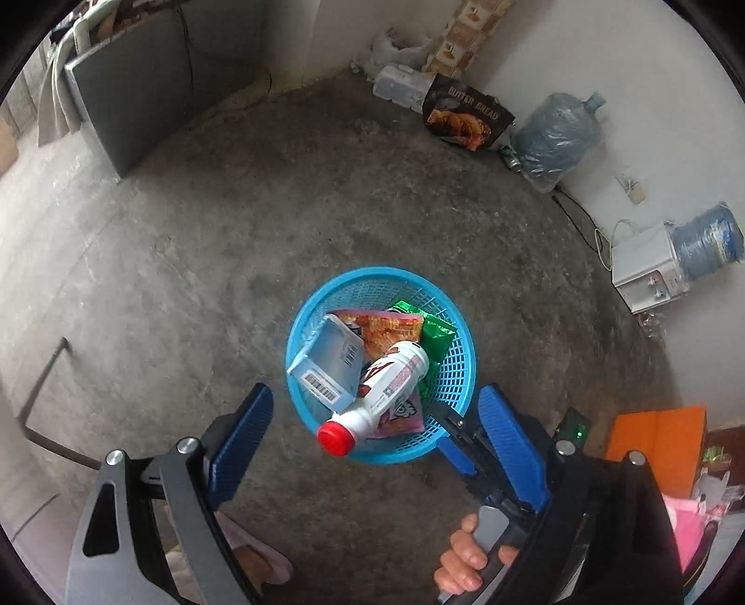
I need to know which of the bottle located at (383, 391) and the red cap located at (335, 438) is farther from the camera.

the bottle

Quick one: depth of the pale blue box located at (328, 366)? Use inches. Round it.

approx. 12 in

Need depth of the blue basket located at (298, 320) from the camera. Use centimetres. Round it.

approx. 32 cm

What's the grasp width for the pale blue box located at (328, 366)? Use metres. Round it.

approx. 0.08 m

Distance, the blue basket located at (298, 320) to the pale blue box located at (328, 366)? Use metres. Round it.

approx. 0.06 m

